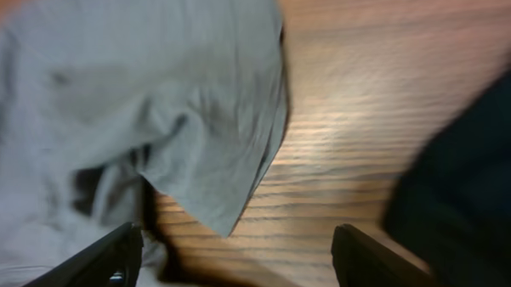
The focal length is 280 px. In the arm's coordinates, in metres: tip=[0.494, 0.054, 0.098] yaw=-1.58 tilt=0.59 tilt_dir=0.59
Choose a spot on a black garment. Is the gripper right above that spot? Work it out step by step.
Black garment: at (447, 218)
Where the gripper would land: (289, 195)
Offset right in the image ≈ 0.087 m
Offset up in the image ≈ -0.005 m
Image right, in the arm's axes = (cos(yaw), sin(yaw)) = (cos(-1.58), sin(-1.58)) = (-0.009, -1.000)
Image up, in the arm's axes = (-sin(yaw), cos(yaw)) = (1.000, -0.009)
Move = offset right · image right + offset up · image up = 0.087 · (-0.009, -1.000) + (-0.005) · (1.000, -0.009) = (-0.006, -0.087) m
New position = tip + move = (0.494, 0.054) + (-0.006, -0.087) = (0.488, -0.033) m
Distance to move = √((-0.006)² + (-0.087)²) = 0.087 m
Lined up (within 0.02 m)? 0.087 ≥ 0.02, so no
